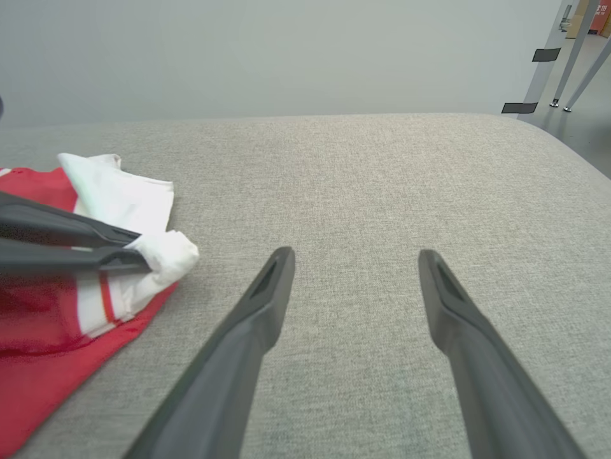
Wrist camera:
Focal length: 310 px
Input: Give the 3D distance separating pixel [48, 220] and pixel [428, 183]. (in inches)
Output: 9.3 inches.
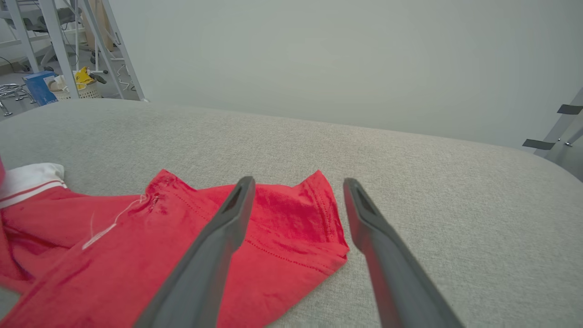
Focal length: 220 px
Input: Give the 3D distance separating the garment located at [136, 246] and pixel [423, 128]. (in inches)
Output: 24.6 inches.
